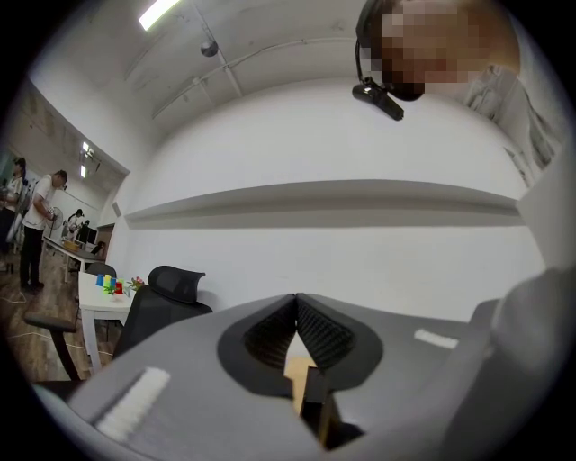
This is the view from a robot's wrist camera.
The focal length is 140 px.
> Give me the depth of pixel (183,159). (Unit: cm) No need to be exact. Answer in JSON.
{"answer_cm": 92}
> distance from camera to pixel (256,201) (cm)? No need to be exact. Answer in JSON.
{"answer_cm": 72}
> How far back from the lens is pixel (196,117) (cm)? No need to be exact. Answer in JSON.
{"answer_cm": 135}
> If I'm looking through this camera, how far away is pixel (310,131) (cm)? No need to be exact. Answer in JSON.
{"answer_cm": 67}
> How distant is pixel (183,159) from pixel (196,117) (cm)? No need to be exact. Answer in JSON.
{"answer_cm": 111}
